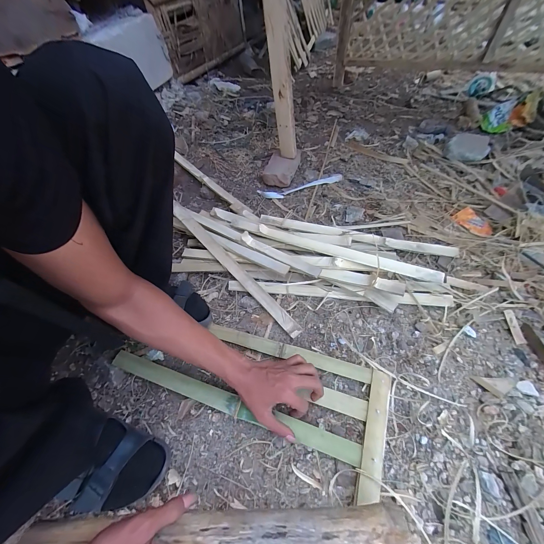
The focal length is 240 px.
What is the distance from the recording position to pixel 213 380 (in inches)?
18.03

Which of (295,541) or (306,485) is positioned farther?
(306,485)

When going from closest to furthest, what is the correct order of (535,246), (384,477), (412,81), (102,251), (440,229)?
1. (102,251)
2. (384,477)
3. (535,246)
4. (440,229)
5. (412,81)

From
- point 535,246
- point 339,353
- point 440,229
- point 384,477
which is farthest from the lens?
point 440,229

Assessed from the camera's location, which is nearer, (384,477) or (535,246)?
(384,477)

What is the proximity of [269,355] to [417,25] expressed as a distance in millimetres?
1939

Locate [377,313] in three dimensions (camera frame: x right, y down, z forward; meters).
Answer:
(0.231, 0.090, 0.528)

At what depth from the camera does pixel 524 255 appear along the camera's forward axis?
21.07 inches

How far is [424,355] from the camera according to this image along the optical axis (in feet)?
1.539

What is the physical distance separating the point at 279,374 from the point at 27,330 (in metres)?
0.345

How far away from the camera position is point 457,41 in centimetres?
107.5

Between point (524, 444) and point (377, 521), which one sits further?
point (524, 444)

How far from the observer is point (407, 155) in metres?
0.897

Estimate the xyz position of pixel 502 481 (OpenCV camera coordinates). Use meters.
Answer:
(0.336, 0.305, 0.351)

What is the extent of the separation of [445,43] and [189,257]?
1484 millimetres

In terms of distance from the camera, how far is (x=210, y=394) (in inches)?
16.59

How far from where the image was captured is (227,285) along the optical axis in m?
0.568

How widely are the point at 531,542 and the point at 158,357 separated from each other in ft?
2.030

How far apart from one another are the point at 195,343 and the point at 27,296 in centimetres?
20.9

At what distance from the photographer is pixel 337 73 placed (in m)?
1.234

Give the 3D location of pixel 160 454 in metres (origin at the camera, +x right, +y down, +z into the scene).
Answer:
(-0.175, 0.285, 0.376)

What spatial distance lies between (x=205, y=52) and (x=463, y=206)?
1.318m

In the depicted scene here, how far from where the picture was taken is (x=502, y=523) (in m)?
0.326
